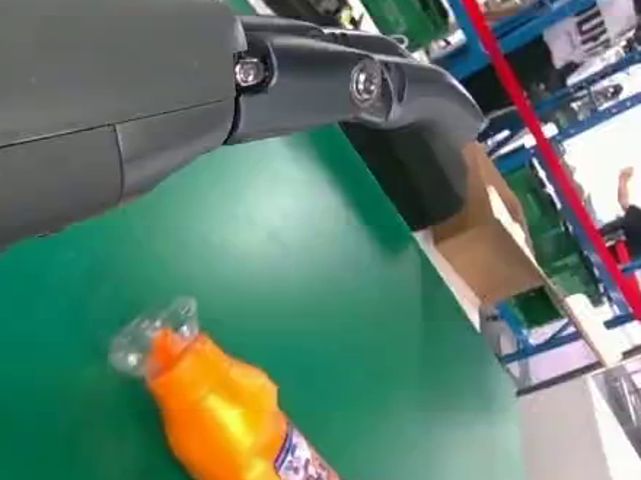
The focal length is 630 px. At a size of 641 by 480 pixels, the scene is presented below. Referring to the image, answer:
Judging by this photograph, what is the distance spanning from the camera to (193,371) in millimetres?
384

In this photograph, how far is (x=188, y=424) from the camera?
380 mm

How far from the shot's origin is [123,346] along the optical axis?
0.395m

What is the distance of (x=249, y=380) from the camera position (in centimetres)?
39.9

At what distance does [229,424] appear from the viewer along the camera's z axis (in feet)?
1.246

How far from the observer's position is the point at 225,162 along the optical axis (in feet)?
2.052
